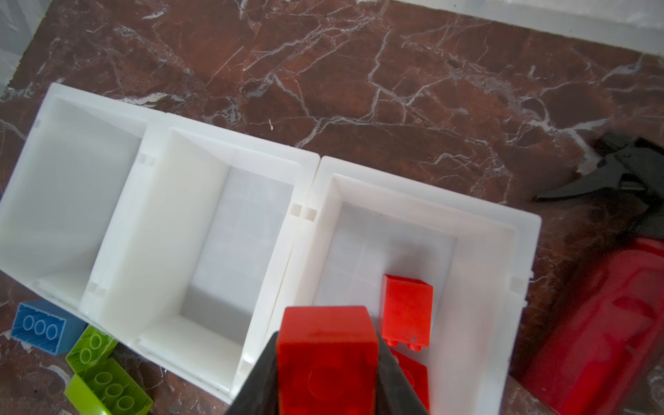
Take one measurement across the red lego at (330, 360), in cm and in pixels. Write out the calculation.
True size ≈ 3.0 cm
Opposite edges: (277, 360), (377, 360)
Size in the image = 377 - 277 = 100 px
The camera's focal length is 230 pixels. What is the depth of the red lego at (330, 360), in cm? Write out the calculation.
Distance = focal length · true size / size in the image = 230 · 3.0 / 100 = 6.9 cm
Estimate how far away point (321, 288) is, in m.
0.205
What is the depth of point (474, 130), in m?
0.205
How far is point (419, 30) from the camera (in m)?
0.228
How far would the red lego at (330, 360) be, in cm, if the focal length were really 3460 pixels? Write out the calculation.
Distance = focal length · true size / size in the image = 3460 · 3.0 / 100 = 103.8 cm
